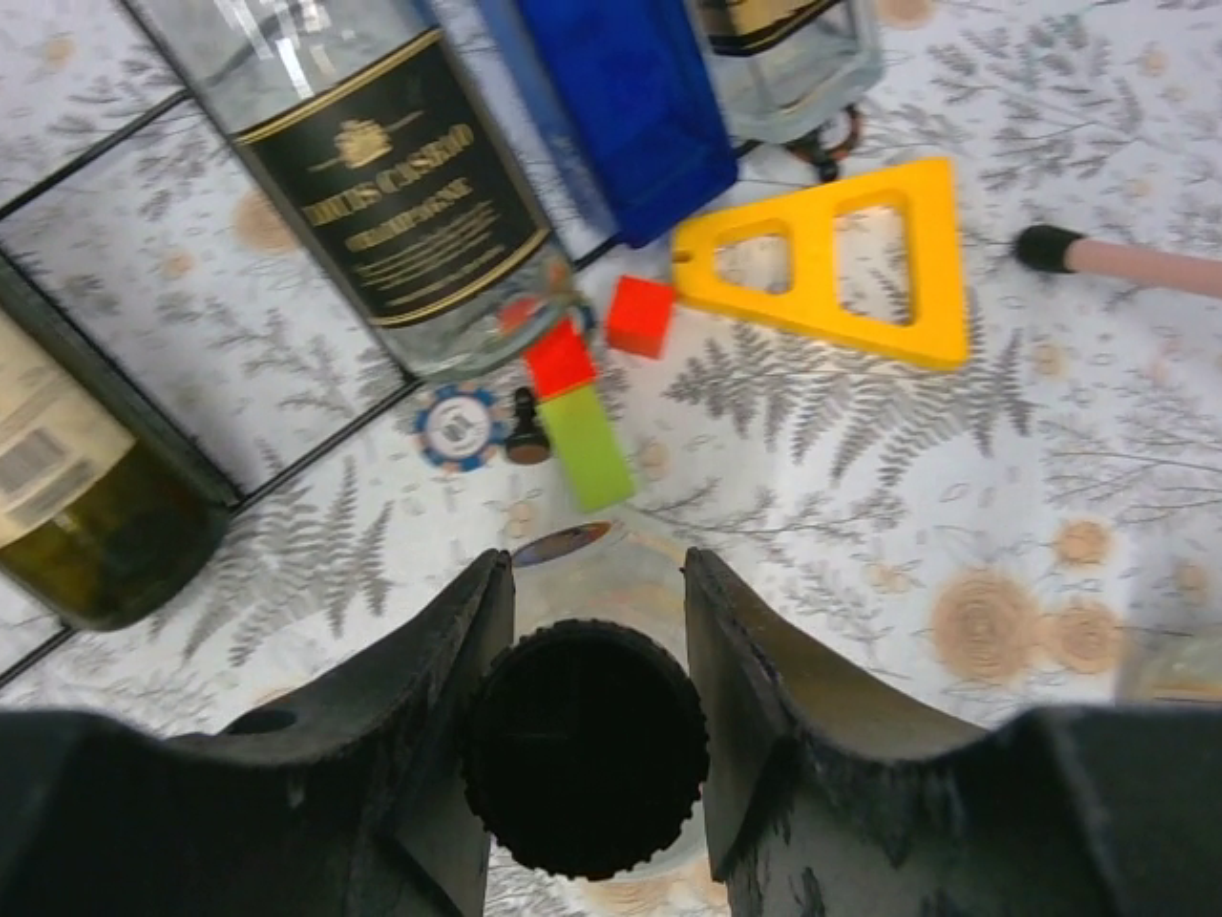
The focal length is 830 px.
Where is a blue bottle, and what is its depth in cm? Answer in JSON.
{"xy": [604, 56], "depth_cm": 30.6}
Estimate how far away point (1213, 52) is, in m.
0.389
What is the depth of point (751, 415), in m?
0.361
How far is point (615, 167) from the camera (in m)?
0.330
